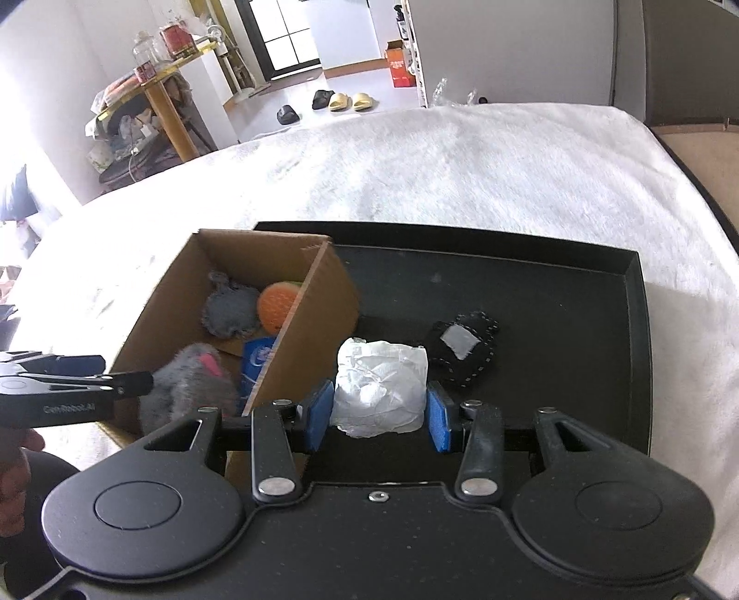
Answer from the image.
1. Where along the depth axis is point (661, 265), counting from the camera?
roughly 10.0 in
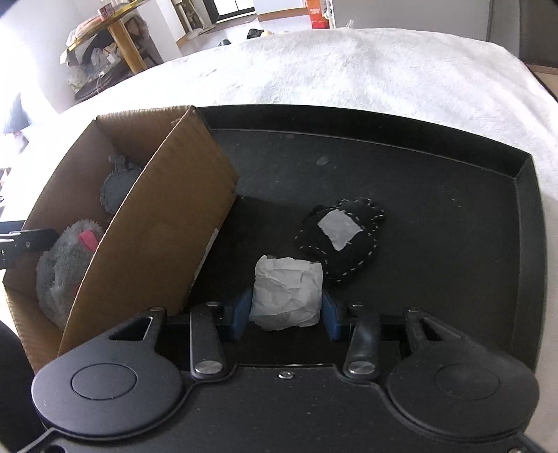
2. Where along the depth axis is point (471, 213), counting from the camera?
roughly 6.3 in
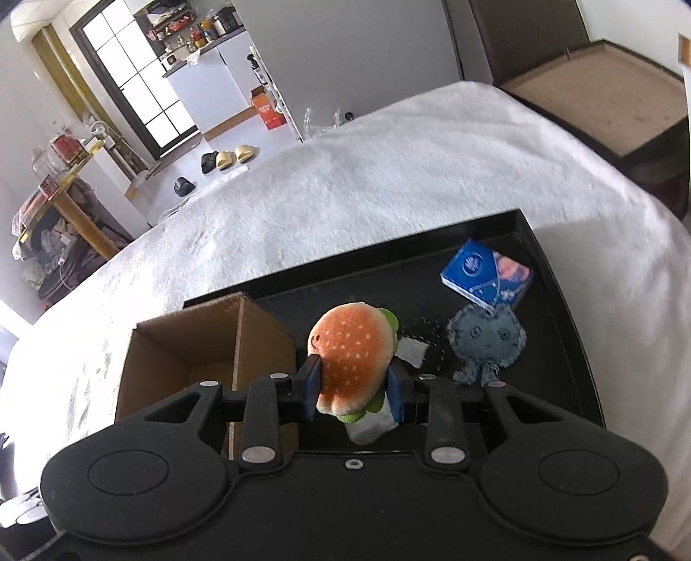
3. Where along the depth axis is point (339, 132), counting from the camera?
roughly 21.4 in
